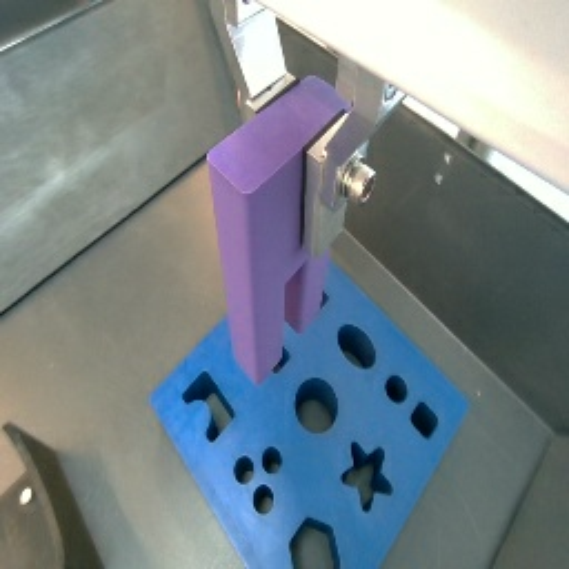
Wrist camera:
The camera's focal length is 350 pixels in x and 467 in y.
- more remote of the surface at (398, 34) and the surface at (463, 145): The surface at (463, 145).
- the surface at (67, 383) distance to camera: 0.409 m.
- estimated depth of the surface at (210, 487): 0.313 m.
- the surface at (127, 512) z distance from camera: 0.351 m.
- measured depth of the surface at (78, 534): 0.322 m.
